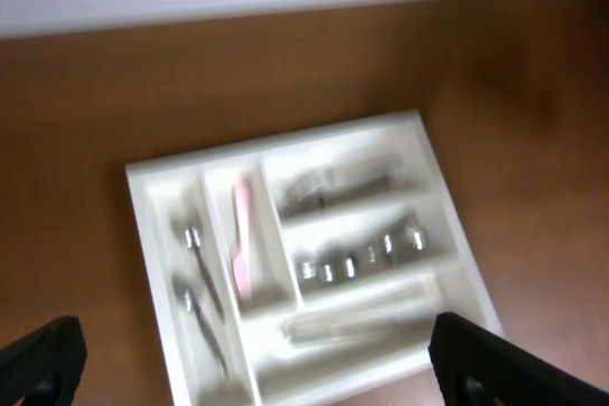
range to the spoon @ (187, 298) from gripper tips: 41.4 centimeters.
